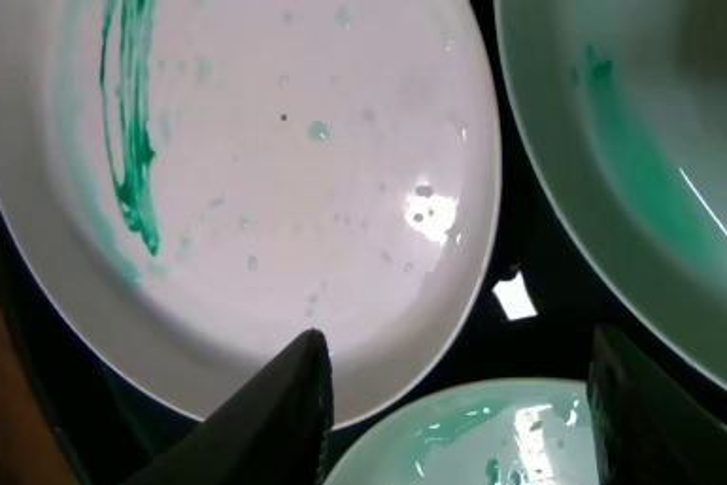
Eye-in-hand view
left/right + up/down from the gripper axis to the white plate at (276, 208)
53 mm to the left, 21 mm down
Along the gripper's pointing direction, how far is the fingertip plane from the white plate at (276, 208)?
About 91 mm
